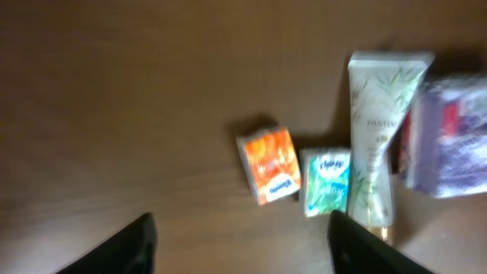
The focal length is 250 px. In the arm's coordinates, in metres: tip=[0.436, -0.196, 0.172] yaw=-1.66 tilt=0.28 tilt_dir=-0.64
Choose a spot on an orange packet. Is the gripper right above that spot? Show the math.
Orange packet: pixel (268, 153)
Where the gripper would land: (218, 132)
Offset right in the image ≈ 0.050 m
Offset up in the image ≈ -0.018 m
Image right, in the arm's axes = (cos(yaw), sin(yaw)) = (cos(-1.66), sin(-1.66)) = (-0.089, -0.996)
Image up, in the arm's axes = (-sin(yaw), cos(yaw)) = (0.996, -0.089)
Move = offset right × image right + offset up × image up = 0.050 × (-0.089, -0.996) + (-0.018) × (0.996, -0.089) = (-0.022, -0.048) m
New position = tip + move = (0.436, -0.196) + (-0.022, -0.048) = (0.414, -0.244) m
Length of the move = √((-0.022)² + (-0.048)²) = 0.053 m
Lined up (within 0.02 m)? 0.053 ≥ 0.02, so no
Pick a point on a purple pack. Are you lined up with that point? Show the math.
Purple pack: pixel (444, 144)
Where the gripper would land: (218, 132)
Offset right in the image ≈ 0.227 m
Offset up in the image ≈ -0.004 m
Image right, in the arm's axes = (cos(yaw), sin(yaw)) = (cos(-1.66), sin(-1.66)) = (-0.089, -0.996)
Image up, in the arm's axes = (-sin(yaw), cos(yaw)) = (0.996, -0.089)
Move = offset right × image right + offset up × image up = 0.227 × (-0.089, -0.996) + (-0.004) × (0.996, -0.089) = (-0.024, -0.226) m
New position = tip + move = (0.436, -0.196) + (-0.024, -0.226) = (0.412, -0.422) m
Length of the move = √((-0.024)² + (-0.226)²) = 0.227 m
Lined up (within 0.02 m)? 0.227 ≥ 0.02, so no
